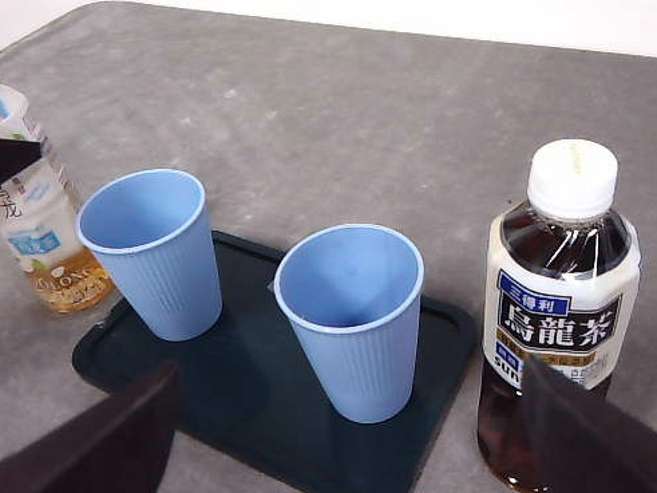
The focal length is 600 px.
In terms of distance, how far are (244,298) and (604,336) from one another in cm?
28.7

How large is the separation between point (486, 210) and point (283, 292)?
0.25 m

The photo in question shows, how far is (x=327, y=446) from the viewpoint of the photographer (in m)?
0.37

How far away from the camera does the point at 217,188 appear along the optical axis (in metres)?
0.58

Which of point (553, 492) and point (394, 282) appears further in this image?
point (394, 282)

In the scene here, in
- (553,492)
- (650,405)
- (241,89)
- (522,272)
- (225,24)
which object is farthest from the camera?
(225,24)

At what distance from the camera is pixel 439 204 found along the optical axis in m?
0.53

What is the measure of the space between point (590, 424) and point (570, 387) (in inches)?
0.54

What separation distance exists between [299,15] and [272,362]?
575 mm

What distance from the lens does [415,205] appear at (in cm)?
53.1

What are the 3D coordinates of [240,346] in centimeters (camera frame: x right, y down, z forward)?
(-6.3, 7.2, 43.8)

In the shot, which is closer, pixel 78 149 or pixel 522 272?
pixel 522 272

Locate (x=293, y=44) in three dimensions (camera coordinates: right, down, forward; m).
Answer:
(-0.045, -0.264, 0.787)

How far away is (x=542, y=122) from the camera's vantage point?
1.953 feet

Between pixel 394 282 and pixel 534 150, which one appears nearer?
pixel 394 282

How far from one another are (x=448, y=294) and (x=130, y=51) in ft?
1.98

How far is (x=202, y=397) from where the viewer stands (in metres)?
0.41

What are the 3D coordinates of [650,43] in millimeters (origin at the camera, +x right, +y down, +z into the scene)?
(354, -223, 650)

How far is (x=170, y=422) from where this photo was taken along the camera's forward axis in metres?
0.12

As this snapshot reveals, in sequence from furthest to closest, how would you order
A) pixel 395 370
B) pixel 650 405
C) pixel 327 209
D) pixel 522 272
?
pixel 327 209
pixel 650 405
pixel 395 370
pixel 522 272

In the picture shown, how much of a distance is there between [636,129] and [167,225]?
43.9 centimetres

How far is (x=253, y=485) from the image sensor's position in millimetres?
367

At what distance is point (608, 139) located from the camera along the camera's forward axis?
0.56m
